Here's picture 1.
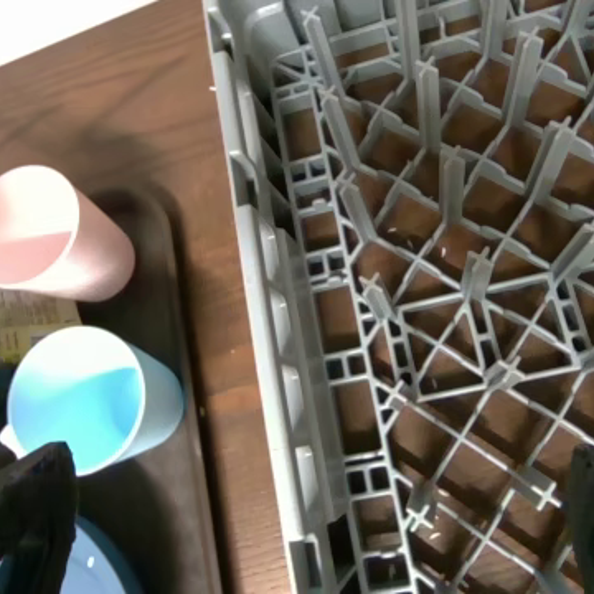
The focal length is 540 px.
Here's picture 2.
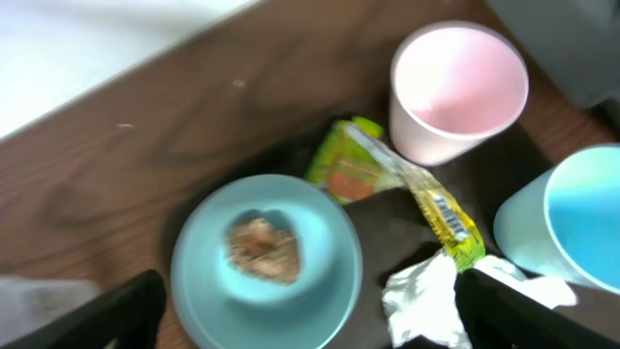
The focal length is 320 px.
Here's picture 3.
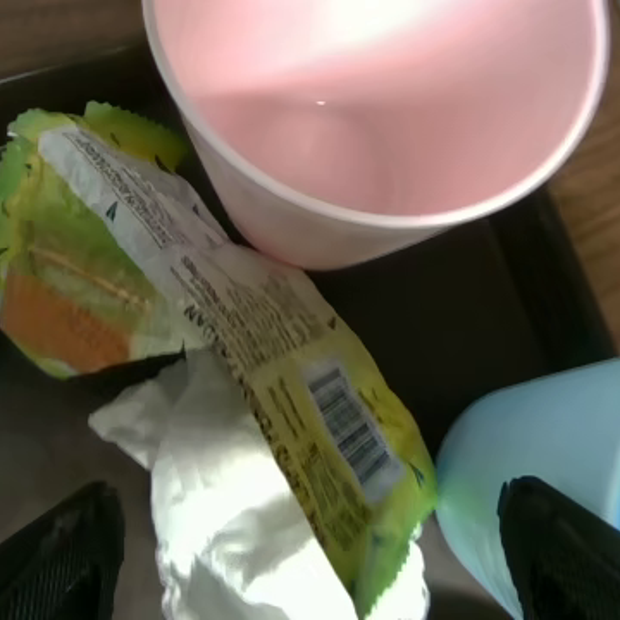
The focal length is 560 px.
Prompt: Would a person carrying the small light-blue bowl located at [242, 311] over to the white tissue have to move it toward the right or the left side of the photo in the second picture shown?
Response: right

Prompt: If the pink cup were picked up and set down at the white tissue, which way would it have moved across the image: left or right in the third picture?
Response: left

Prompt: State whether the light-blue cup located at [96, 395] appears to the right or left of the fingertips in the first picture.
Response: left

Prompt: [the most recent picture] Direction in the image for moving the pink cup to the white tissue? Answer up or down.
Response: down

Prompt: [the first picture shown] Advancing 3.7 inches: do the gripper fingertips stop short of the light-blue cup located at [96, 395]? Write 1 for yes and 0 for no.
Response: 1

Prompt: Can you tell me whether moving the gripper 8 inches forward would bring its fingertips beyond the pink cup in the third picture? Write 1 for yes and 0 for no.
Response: 1

